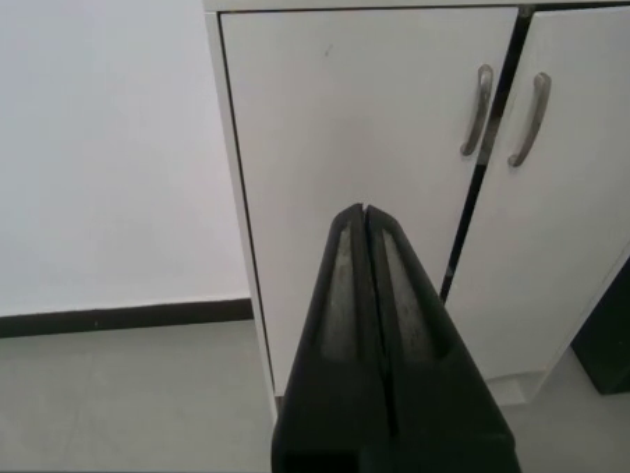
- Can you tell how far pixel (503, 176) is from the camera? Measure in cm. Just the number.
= 55.6
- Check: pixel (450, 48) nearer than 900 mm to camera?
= yes
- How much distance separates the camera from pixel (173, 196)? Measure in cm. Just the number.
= 90.7
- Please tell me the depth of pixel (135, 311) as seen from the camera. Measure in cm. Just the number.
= 111.4
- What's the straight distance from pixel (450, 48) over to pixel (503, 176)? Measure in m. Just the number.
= 0.192
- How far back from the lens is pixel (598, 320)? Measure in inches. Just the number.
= 39.6
